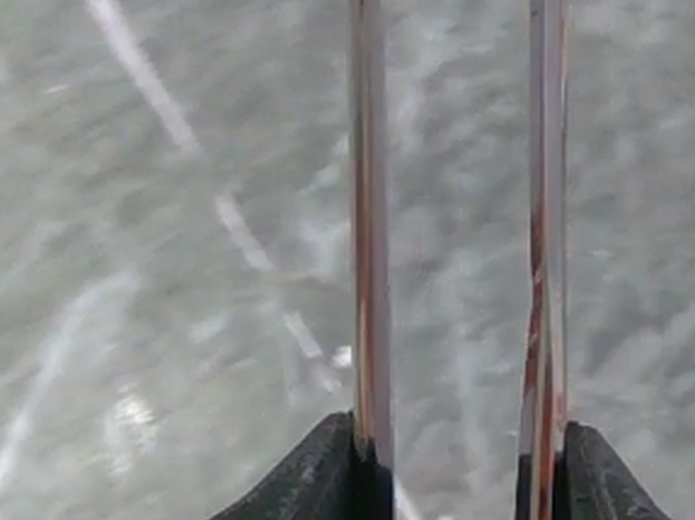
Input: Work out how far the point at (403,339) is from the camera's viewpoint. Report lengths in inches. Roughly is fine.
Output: It's about 13 inches away.
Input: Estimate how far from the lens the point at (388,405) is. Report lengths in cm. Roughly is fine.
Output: About 32 centimeters.
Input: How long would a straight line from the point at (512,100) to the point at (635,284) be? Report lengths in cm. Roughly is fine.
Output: Looks like 7 centimeters.
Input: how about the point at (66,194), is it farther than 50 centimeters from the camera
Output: no
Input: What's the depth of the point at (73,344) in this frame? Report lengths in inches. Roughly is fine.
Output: 13 inches, roughly.
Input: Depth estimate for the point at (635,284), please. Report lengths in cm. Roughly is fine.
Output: 33 centimeters, roughly.
